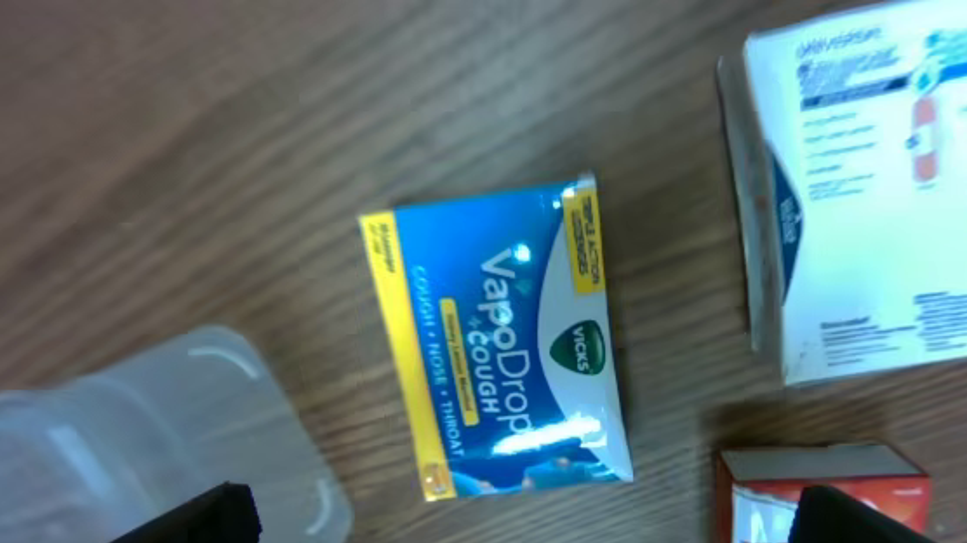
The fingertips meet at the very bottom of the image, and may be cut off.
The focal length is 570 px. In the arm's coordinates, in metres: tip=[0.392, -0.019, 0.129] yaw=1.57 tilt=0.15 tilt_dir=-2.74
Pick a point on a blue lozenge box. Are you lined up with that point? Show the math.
Blue lozenge box: pixel (489, 275)
Spot straight below the gripper: (536, 329)
Offset right in the picture ≈ -0.016 m
Offset up in the picture ≈ 0.017 m
Picture right, in the arm's axes = (cos(yaw), sin(yaw)) = (cos(1.57), sin(1.57)) = (0.001, 1.000)
Picture up, in the arm's axes = (-sin(yaw), cos(yaw)) = (-1.000, 0.001)
Move = offset right · picture right + offset up · picture up = -0.016 · (0.001, 1.000) + 0.017 · (-1.000, 0.001) = (-0.017, -0.016) m
Target = tip + move = (0.392, -0.019) + (-0.017, -0.016) = (0.375, -0.035) m
Length of the move = √((-0.017)² + (-0.016)²) = 0.023 m
Lined up (within 0.02 m)? 0.023 ≥ 0.02, so no
